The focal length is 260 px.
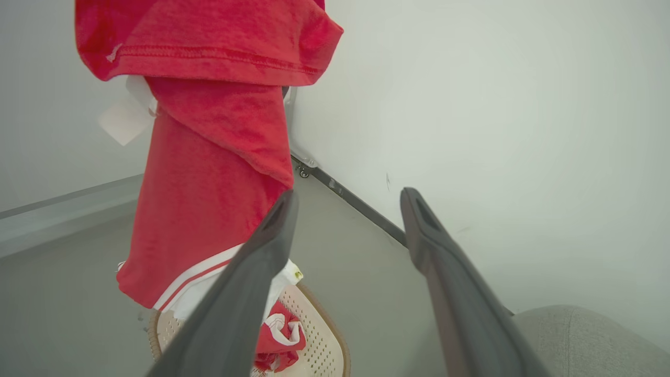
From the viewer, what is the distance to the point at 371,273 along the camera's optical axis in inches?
31.11

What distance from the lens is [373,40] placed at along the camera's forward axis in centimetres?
73.0

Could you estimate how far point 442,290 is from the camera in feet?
0.24

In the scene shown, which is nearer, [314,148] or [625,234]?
[625,234]

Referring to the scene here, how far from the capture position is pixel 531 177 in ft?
1.93

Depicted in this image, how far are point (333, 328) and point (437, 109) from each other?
0.59 meters

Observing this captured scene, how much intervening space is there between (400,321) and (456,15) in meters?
0.76

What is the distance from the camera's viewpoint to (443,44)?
62.1 centimetres

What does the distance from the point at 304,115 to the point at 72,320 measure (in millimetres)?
872

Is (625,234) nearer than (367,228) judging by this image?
Yes

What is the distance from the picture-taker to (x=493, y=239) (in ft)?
2.26

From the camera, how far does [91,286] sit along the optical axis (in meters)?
0.56

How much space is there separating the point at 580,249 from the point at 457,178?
31.5 cm

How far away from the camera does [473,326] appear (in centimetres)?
6.1

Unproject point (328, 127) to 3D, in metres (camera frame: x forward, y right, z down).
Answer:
(0.936, -0.028, -0.286)

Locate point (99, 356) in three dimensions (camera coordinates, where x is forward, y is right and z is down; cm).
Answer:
(46.8, -45.7, 28.9)

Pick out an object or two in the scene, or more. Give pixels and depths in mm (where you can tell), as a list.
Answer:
- hanging garment (209, 157)
- basket (322, 343): 479 mm
- seat (585, 335): 336 mm

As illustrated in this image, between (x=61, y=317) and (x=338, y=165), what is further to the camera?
(x=338, y=165)
